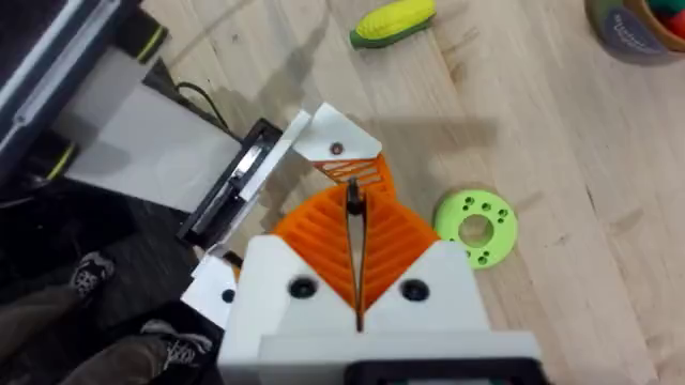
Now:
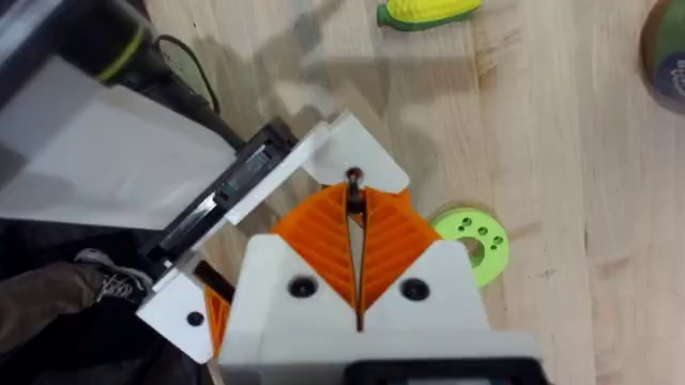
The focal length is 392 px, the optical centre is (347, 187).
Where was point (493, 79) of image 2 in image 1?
[463, 71]
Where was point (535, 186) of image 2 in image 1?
[527, 158]
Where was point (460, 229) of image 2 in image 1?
[465, 209]
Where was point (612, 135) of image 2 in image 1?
[586, 97]
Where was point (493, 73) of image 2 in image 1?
[462, 66]
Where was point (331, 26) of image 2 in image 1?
[316, 56]
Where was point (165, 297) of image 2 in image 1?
[202, 280]
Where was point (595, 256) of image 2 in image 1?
[605, 214]
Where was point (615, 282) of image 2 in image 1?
[634, 237]
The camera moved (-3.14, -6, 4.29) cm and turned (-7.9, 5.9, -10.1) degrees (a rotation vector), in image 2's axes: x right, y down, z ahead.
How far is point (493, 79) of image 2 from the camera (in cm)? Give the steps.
In image 1: (463, 71)
Lens distortion: small
Corrected for the turn = (463, 71) rotated by (7.9, -5.9, 10.1) degrees = (448, 33)
Parallax in y = 33 − 79 = -46 px
Pixels from centre = 33 − 187 = -154 px
Depth = (focal length × move down − pixels from centre × move ahead) ÷ parallax = (392 × (-6) − (-154) × 4.29) ÷ (-46) = (-2352 − (-660.66)) ÷ (-46) = -1691.34 ÷ (-46) = 36.8 cm
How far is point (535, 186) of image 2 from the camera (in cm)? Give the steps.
In image 1: (527, 158)
Lens distortion: small
Corrected for the turn = (527, 158) rotated by (7.9, -5.9, 10.1) degrees = (489, 133)
Parallax in y = 133 − 186 = -53 px
Pixels from centre = 133 − 187 = -54 px
Depth = (focal length × move down − pixels from centre × move ahead) ÷ parallax = (392 × (-6) − (-54) × 4.29) ÷ (-53) = (-2352 − (-231.66)) ÷ (-53) = -2120.34 ÷ (-53) = 40.0 cm
